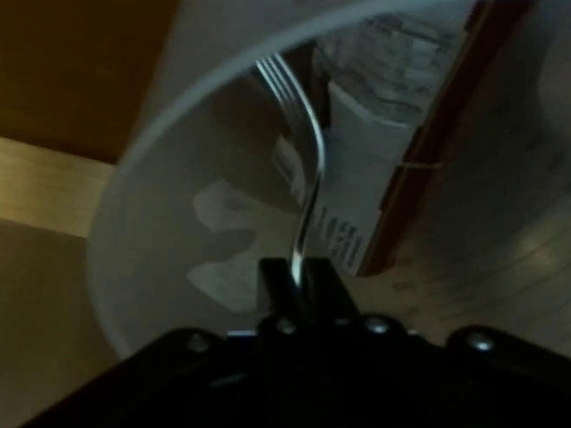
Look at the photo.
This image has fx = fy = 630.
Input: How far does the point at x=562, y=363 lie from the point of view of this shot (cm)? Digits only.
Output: 12.2
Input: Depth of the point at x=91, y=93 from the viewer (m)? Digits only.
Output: 0.227
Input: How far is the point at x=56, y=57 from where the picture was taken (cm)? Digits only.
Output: 21.5
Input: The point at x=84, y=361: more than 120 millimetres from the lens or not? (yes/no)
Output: yes
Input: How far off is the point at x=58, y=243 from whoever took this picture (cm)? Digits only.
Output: 20.7
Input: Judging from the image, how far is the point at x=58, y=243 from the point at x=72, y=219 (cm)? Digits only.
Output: 1.3
